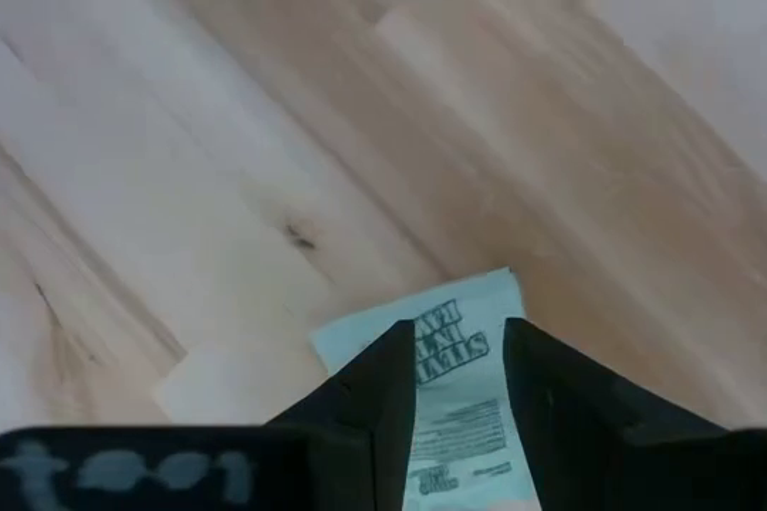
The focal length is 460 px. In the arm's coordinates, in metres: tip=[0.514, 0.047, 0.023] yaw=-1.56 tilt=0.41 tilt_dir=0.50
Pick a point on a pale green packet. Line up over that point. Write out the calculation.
Pale green packet: pixel (468, 474)
Going straight down, the gripper lands at: (473, 329)
Gap right in the picture ≈ -0.002 m
Gap up in the picture ≈ -0.041 m
Picture right, in the arm's axes = (cos(yaw), sin(yaw)) = (cos(-1.56), sin(-1.56)) = (0.011, -1.000)
Picture up, in the arm's axes = (-sin(yaw), cos(yaw)) = (1.000, 0.011)
Move = gap right × picture right + gap up × picture up = -0.002 × (0.011, -1.000) + (-0.041) × (1.000, 0.011) = (-0.041, 0.002) m
New position = tip + move = (0.514, 0.047) + (-0.041, 0.002) = (0.473, 0.049) m
Distance to move = √((-0.041)² + 0.002²) = 0.041 m
Already lined up (within 0.02 m)? 0.041 ≥ 0.02, so no
